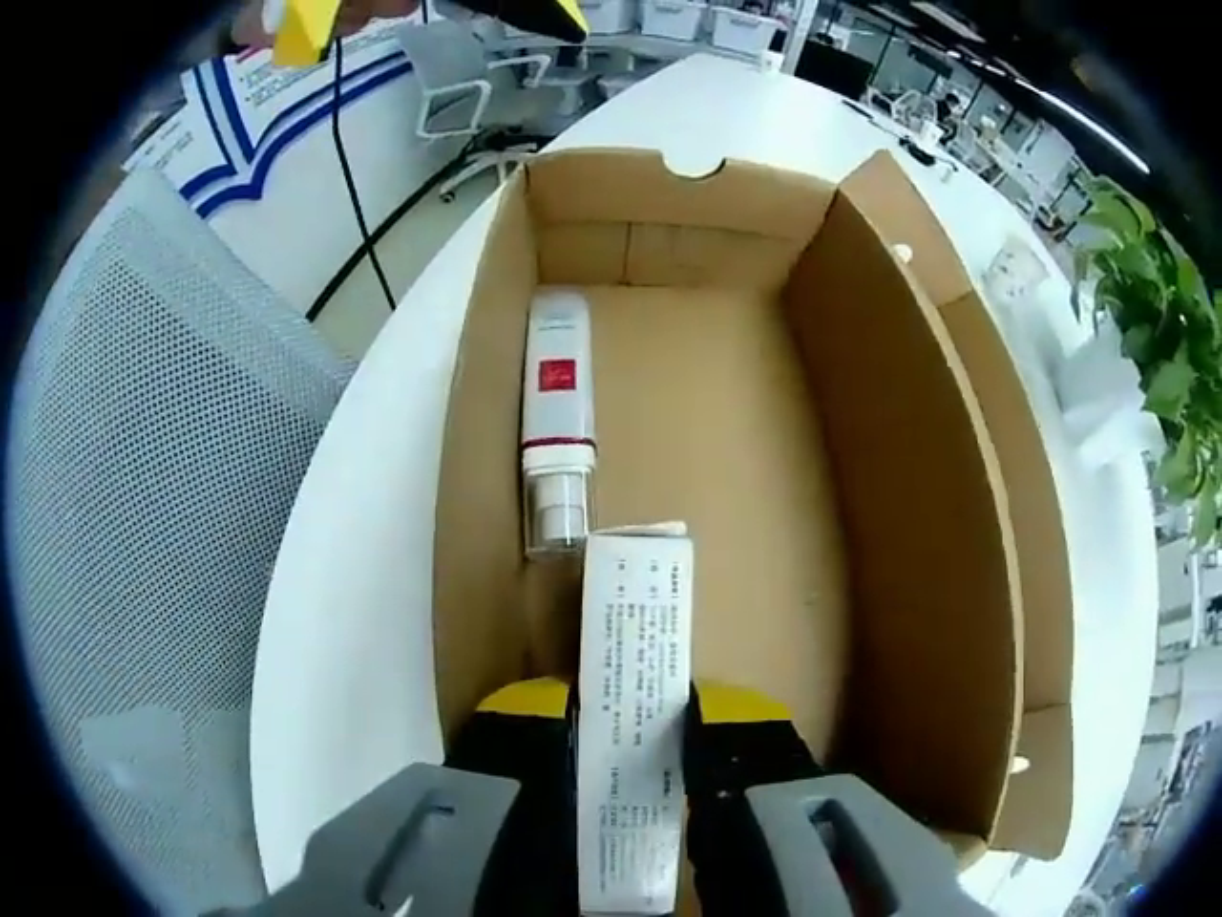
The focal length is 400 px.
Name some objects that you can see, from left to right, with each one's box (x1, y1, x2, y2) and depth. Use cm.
- brown cardboard box: [435, 151, 1062, 862], 19.5 cm
- white pump bottle: [521, 288, 596, 556], 14.5 cm

